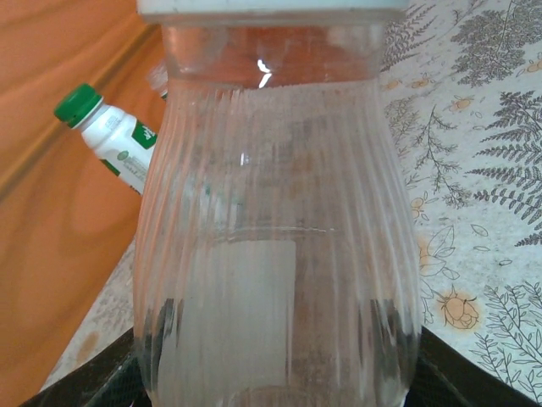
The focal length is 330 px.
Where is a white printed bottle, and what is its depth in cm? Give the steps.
Pixel: (119, 139)
Edge pixels: (95, 154), (127, 113)
Apparent span = √((127 - 95)² + (154 - 113)²) = 52 px
Physical span ≈ 4.8 cm
Depth = focal length · physical span / apparent span = 330 · 4.8 / 52 = 30.5 cm
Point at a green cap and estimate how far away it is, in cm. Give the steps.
Pixel: (83, 99)
Edge pixels: (61, 120), (93, 89)
Apparent span = √((93 - 61)² + (120 - 89)²) = 45 px
Physical span ≈ 3.9 cm
Depth = focal length · physical span / apparent span = 330 · 3.9 / 45 = 28.6 cm
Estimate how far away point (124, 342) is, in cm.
6.6
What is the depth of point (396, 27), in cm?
42.9
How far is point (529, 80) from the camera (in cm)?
25.3
